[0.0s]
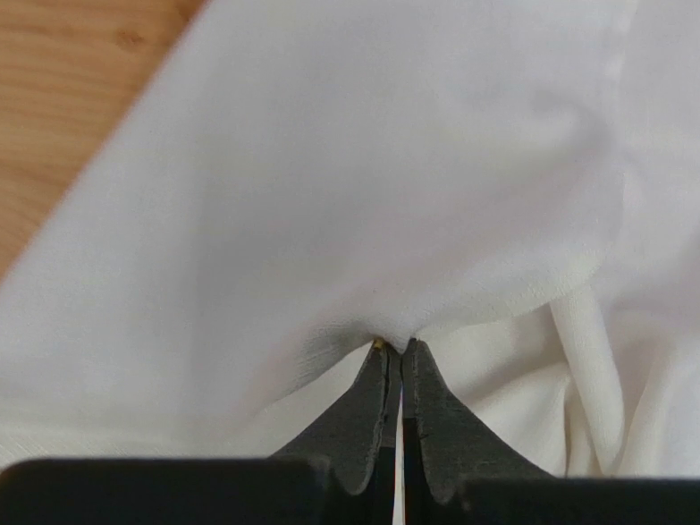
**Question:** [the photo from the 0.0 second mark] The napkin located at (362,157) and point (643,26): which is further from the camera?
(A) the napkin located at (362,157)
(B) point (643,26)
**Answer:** B

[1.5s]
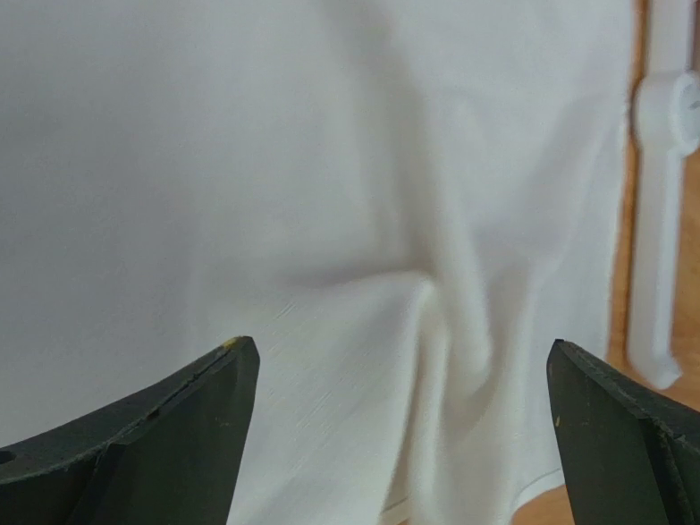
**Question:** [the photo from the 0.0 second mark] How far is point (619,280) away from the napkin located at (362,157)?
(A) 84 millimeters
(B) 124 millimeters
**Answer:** B

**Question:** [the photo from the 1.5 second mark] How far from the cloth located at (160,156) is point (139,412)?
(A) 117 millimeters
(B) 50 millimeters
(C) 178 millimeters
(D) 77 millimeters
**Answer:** A

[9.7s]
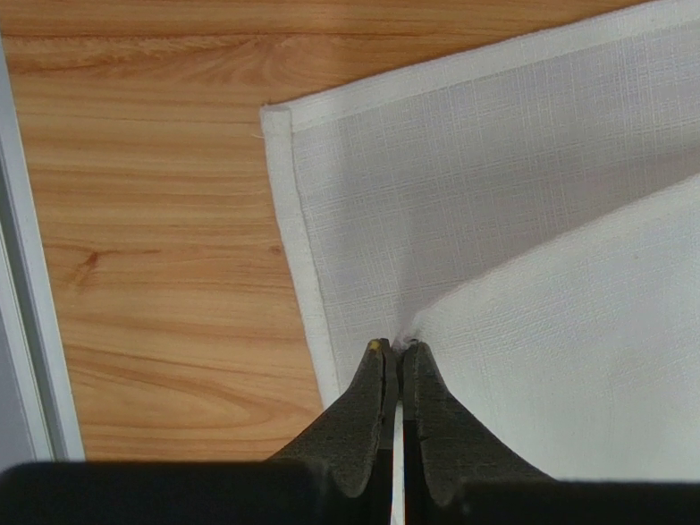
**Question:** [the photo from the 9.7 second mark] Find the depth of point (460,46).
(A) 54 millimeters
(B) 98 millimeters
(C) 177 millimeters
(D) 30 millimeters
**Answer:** C

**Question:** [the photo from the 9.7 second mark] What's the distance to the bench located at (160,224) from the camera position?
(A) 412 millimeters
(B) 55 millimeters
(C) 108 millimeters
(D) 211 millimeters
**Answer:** D

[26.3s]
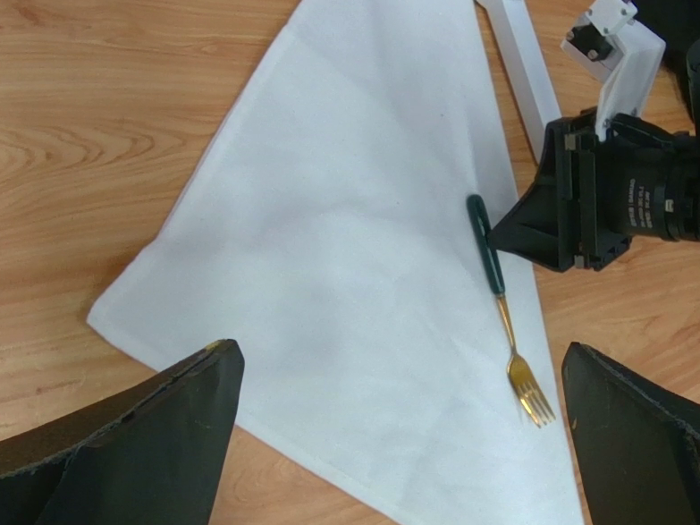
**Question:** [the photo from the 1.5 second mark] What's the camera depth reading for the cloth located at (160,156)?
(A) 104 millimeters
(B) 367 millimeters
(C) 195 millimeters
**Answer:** C

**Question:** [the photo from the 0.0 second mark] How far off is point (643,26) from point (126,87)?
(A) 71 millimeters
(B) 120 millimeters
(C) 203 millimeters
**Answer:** C

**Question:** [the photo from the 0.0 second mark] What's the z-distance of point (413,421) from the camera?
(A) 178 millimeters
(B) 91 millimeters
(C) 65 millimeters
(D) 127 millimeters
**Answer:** B

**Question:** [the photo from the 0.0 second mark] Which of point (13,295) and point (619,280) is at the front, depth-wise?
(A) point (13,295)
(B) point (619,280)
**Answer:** A

